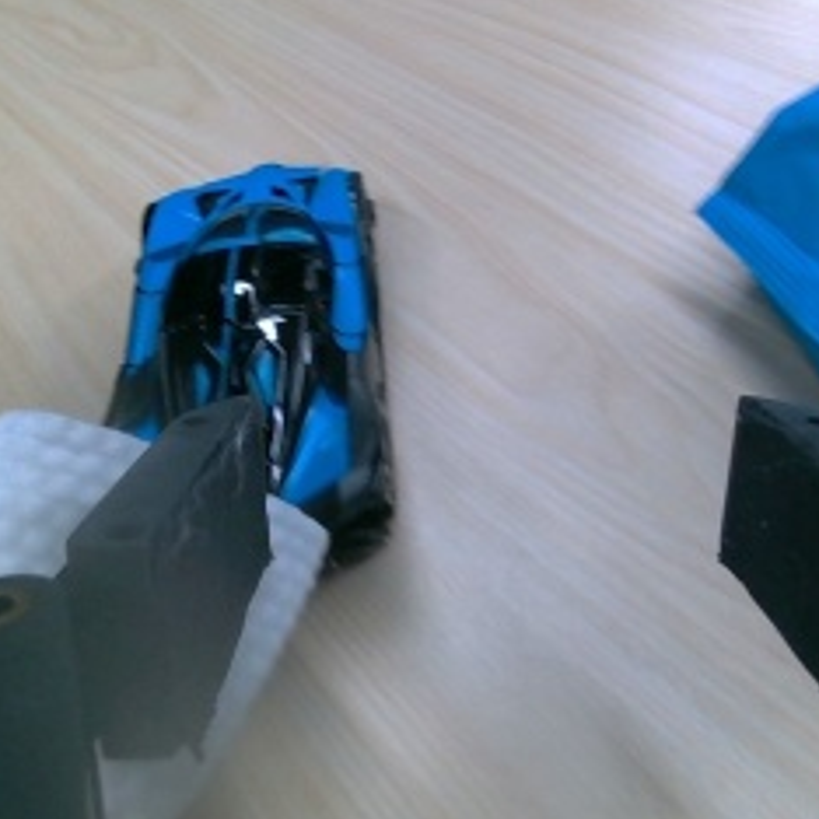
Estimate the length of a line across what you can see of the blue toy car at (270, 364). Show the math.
Physical size ≈ 6.3 cm
Edge pixels: (124, 364), (379, 364)
Size in the image = 379 - 124 = 255 px
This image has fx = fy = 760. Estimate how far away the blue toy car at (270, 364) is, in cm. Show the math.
Distance = focal length * physical size / size in the image = 760 * 6.3 / 255 = 18.8 cm
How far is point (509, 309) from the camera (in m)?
0.218
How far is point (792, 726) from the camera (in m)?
0.143
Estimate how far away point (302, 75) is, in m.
0.313
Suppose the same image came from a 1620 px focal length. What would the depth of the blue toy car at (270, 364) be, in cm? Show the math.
Distance = focal length * physical size / size in the image = 1620 * 6.3 / 255 = 40.0 cm
